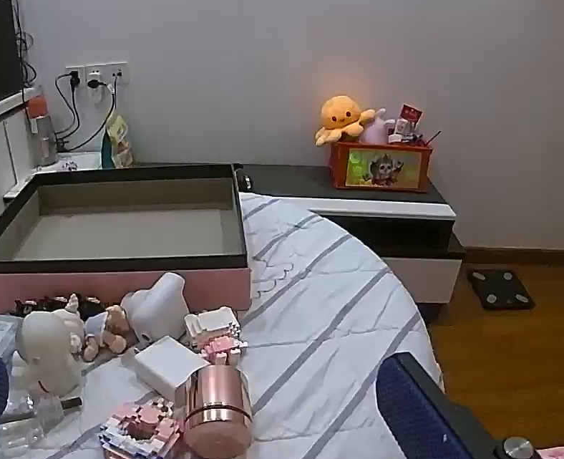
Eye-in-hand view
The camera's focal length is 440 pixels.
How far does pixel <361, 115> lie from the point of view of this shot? approximately 55 in
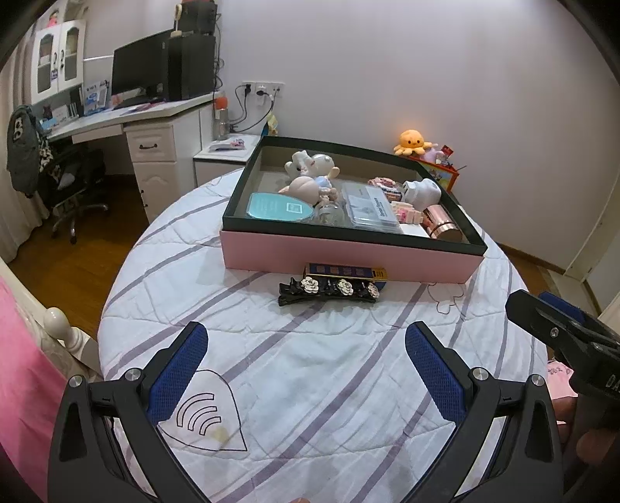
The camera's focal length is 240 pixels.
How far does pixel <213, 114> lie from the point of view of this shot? approximately 44 in
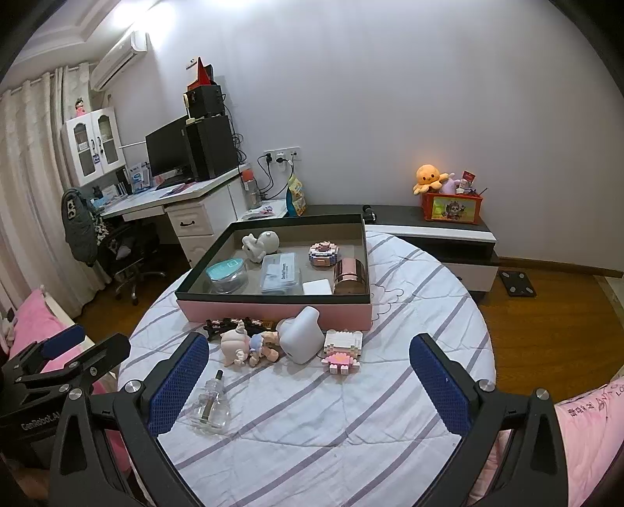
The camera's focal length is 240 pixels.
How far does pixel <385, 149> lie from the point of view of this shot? approximately 48 in
